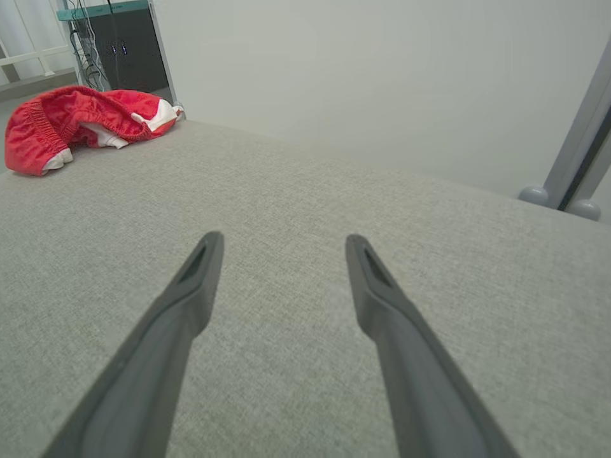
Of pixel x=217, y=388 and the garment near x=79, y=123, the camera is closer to pixel x=217, y=388.
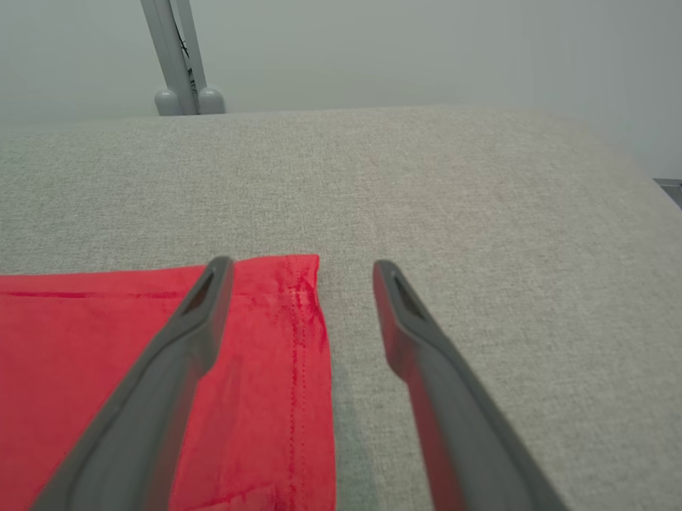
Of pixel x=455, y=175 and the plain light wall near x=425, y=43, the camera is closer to pixel x=455, y=175.
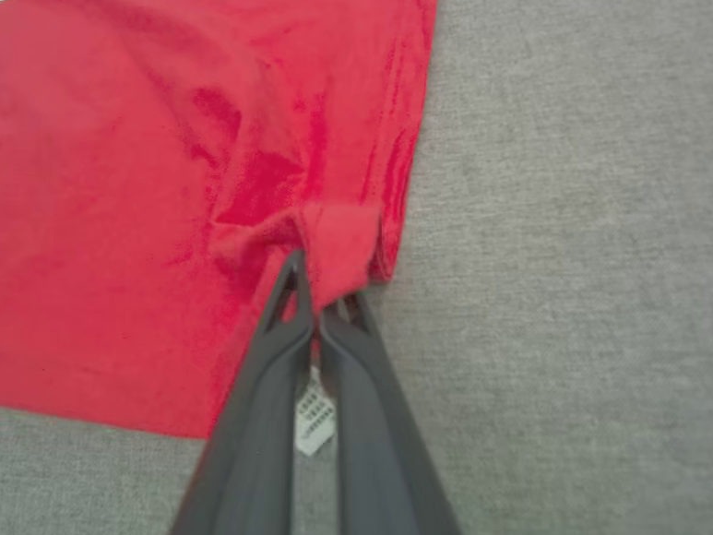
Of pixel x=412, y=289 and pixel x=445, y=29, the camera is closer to pixel x=412, y=289.
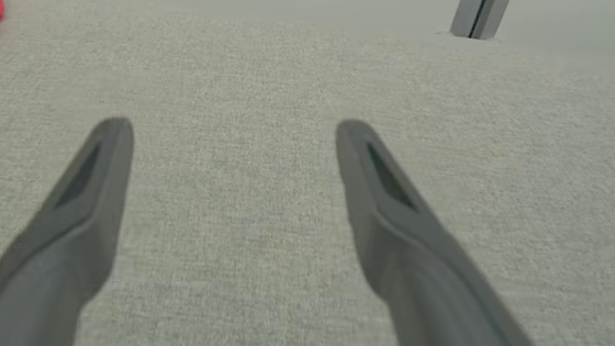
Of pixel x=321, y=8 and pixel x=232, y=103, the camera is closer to pixel x=232, y=103.
